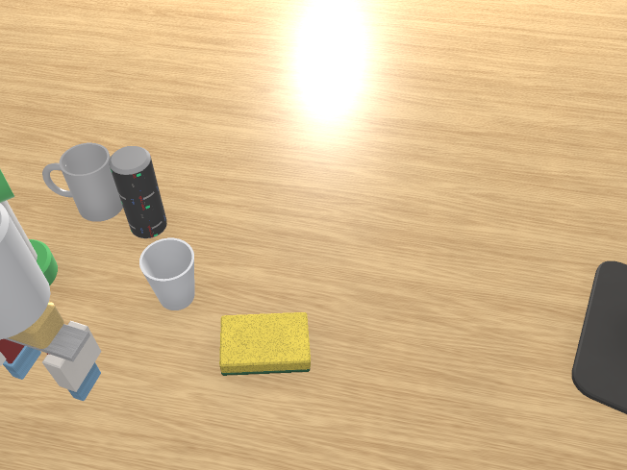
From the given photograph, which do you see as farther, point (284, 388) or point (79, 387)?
point (284, 388)

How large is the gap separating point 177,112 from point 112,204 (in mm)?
250

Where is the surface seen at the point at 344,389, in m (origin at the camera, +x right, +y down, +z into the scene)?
(0.036, 0.182, 0.662)

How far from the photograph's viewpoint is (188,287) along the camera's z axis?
2.287 ft

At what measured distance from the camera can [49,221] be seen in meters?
0.814

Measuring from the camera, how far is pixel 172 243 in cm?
70.1

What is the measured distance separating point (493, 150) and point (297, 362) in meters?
0.515

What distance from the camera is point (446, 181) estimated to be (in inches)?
35.19

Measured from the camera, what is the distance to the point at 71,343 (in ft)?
1.258

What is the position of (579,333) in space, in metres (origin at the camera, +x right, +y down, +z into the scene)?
(0.334, 0.125, 0.723)

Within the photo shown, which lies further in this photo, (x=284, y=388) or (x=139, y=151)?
(x=139, y=151)

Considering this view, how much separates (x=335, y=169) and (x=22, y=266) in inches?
24.39

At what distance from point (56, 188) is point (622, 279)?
0.797 meters

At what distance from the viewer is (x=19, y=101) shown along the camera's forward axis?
3.259 feet

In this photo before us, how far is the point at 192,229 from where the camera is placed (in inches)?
32.02

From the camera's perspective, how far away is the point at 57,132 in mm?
942

